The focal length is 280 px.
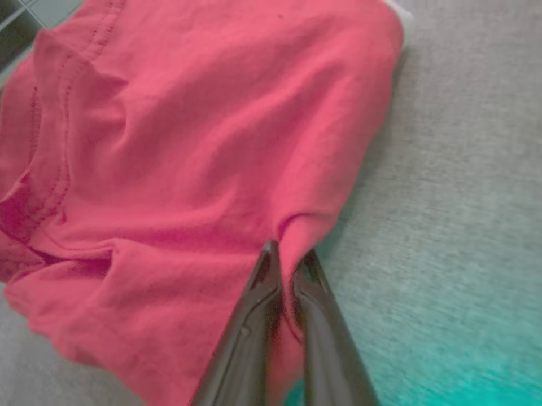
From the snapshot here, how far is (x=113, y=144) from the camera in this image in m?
0.116

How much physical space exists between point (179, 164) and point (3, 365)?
160 millimetres

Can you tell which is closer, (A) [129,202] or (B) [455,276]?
(B) [455,276]

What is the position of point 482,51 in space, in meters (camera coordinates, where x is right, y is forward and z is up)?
(0.088, 0.114, 0.064)

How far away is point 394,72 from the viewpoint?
0.123 meters

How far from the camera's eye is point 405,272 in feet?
0.269

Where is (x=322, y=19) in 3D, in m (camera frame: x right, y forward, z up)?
(0.019, 0.102, 0.065)

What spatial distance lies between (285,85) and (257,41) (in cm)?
1.9

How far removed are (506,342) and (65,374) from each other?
0.563 feet

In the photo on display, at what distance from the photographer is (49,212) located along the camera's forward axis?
11.9 cm

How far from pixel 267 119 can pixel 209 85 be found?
2.6cm

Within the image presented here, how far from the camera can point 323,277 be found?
7.9 cm

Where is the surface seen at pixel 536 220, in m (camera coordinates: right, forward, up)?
(0.077, 0.074, -0.005)

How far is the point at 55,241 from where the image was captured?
0.372ft

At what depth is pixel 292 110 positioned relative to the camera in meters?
0.099

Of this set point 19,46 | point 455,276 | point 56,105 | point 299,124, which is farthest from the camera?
point 19,46

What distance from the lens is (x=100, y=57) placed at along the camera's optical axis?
0.415ft

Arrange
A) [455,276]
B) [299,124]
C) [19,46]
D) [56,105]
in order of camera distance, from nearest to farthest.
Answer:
[455,276] < [299,124] < [56,105] < [19,46]

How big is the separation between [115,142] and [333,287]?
0.101m

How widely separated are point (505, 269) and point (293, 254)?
60 millimetres

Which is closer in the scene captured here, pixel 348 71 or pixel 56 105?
pixel 348 71

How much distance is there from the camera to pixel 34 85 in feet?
0.415

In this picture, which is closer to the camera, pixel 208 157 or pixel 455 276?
pixel 455 276
